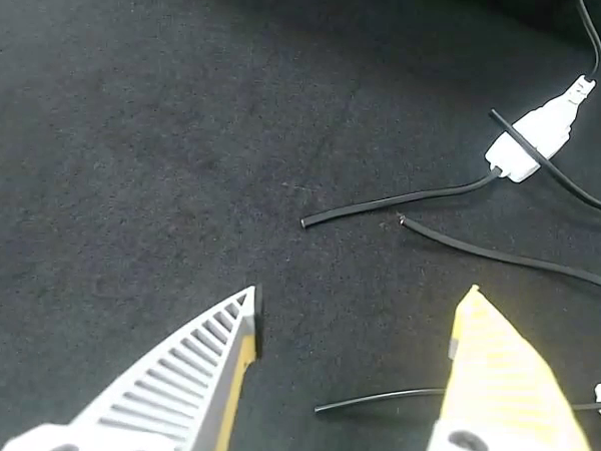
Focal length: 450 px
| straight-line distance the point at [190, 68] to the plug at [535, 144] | 21.8 cm |
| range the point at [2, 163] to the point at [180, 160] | 9.0 cm |
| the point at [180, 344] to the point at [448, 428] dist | 5.7 cm |
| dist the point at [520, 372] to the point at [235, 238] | 16.1 cm |
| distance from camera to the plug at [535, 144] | 28.0 cm |
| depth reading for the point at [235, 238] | 23.4 cm |
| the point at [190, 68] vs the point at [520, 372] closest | the point at [520, 372] |
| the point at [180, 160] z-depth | 25.2 cm |
